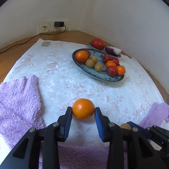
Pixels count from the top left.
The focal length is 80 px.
So how much further back is the blue patterned oval plate at <99, 78> than the orange at <83, 108>, then? Round it.
8 cm
camera to point <54, 58> distance pls
Round it.
22 cm
Say how far point <83, 125> is from the orange at <83, 108>. Round it.
4 cm
